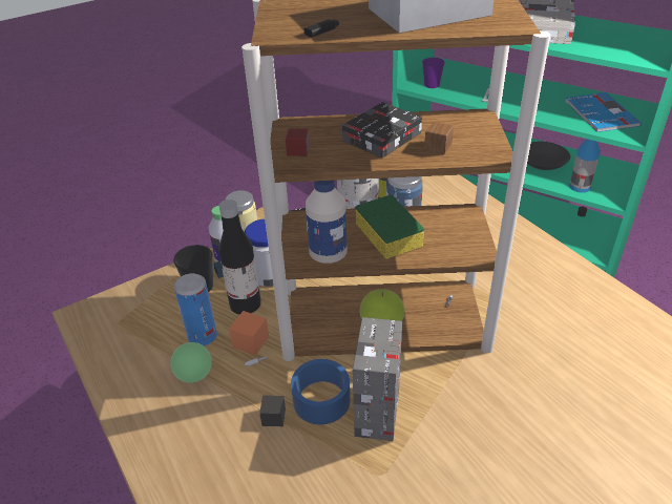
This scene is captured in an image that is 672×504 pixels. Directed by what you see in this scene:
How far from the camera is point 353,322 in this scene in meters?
1.158

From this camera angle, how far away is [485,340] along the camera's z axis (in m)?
1.092

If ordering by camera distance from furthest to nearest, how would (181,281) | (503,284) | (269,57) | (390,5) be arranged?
(181,281)
(503,284)
(269,57)
(390,5)

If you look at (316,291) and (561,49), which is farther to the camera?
(561,49)

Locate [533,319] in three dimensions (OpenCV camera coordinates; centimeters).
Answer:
(35.8, 12.3, 116.6)

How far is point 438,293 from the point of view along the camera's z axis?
1208 mm

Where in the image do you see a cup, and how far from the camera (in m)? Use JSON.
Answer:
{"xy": [194, 260], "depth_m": 1.257}

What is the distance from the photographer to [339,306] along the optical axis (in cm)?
119.2

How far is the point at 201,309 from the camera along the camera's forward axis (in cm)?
108.5

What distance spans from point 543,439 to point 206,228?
197.8cm

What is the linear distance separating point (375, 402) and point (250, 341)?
0.277 meters

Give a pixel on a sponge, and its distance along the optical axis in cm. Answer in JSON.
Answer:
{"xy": [389, 226], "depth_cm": 101.4}

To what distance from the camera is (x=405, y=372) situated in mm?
1084

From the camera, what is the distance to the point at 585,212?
7.501 feet

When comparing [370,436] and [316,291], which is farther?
[316,291]

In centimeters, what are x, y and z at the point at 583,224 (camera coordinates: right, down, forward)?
(86.9, -9.8, 226.5)

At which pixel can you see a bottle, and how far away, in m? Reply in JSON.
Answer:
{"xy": [327, 223], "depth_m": 0.958}

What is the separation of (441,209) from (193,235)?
1.753m

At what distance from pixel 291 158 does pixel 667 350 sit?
0.723 meters

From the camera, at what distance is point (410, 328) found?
3.751ft
